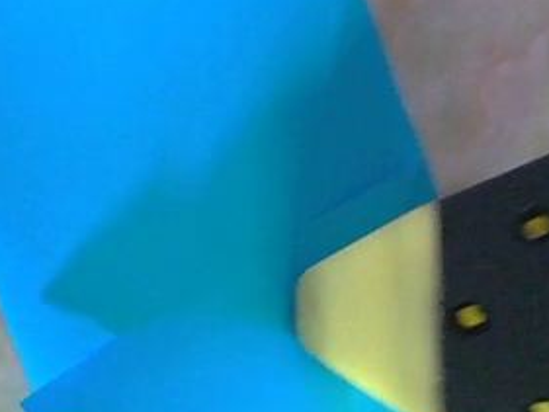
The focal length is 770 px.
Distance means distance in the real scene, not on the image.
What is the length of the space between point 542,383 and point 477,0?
4.29 inches

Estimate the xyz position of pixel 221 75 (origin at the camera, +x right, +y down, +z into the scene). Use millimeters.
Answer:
(-11, -26, 153)

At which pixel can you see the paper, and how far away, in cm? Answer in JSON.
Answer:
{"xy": [135, 41], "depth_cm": 14.4}

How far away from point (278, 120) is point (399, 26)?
4.2 cm

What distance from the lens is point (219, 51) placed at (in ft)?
0.50

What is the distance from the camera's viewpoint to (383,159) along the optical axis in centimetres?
17.2

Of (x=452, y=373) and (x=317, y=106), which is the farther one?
(x=317, y=106)

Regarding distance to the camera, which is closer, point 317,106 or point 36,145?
point 36,145

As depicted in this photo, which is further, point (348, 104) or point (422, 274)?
point (348, 104)

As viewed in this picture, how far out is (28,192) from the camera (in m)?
0.13

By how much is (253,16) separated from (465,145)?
6.2cm

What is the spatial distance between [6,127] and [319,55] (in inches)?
2.73

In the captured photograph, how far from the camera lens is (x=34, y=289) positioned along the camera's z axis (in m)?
0.13

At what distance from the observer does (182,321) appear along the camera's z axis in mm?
143

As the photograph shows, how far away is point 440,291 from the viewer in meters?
0.12

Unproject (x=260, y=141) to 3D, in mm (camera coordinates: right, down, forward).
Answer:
(-3, -13, 156)

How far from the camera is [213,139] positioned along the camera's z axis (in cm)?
15.1

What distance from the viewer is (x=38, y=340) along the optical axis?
0.425ft
